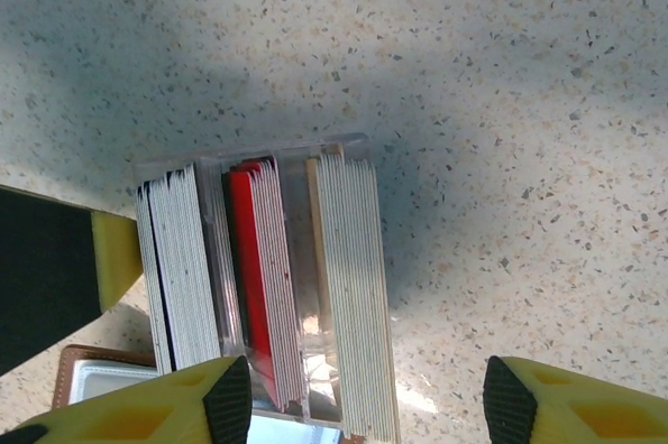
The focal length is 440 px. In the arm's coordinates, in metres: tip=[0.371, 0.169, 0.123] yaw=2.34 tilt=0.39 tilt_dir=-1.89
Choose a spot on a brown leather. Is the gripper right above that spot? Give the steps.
Brown leather: at (73, 353)
Where the gripper would land: (389, 321)
Error right in the image ≈ -0.165 m
Error up in the image ≈ -0.046 m
Image right, in the arm's axes = (cos(yaw), sin(yaw)) = (cos(2.34), sin(2.34)) = (-0.696, 0.718)
Image up, in the arm's axes = (-sin(yaw), cos(yaw)) = (-0.718, -0.696)
Move = error right × image right + error up × image up = -0.165 × (-0.696, 0.718) + (-0.046) × (-0.718, -0.696) = (0.148, -0.086) m
Goal = tip + move = (0.371, 0.169) + (0.148, -0.086) = (0.519, 0.083) m
Distance to move = √(0.148² + (-0.086)²) = 0.171 m
Lined up (within 0.02 m)? 0.171 ≥ 0.02, so no
